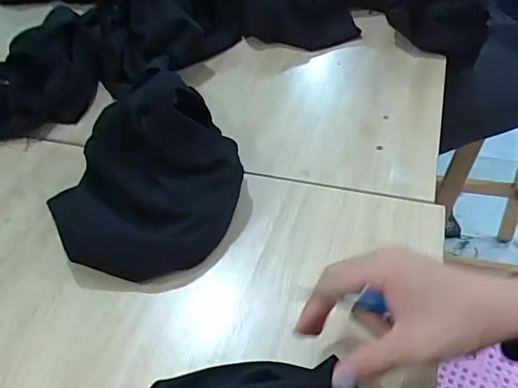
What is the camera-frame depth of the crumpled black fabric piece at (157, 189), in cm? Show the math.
Opposite edges: (179, 76), (69, 260)
Physical size across the line of sight ≈ 24.2 cm
Apparent size = √((179 − 69)² + (260 − 76)²) = 214 px
Focal length ≈ 470 px
Depth = focal length × physical size ÷ apparent size = 470 × 24.2 ÷ 214 = 53.1 cm
